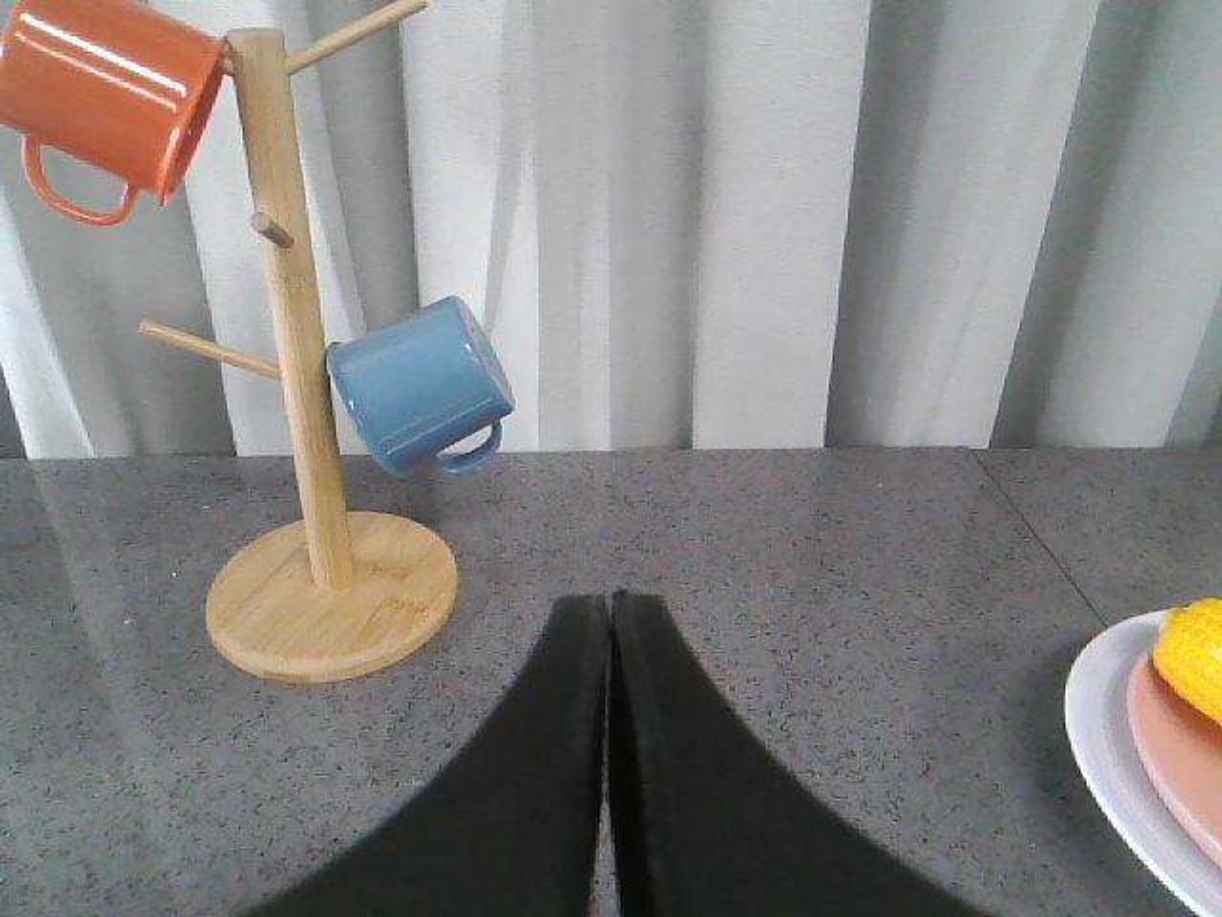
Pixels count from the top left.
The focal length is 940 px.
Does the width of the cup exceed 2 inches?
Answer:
Yep.
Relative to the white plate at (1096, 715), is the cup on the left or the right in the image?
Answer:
Left.
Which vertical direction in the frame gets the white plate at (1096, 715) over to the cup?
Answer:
Up.
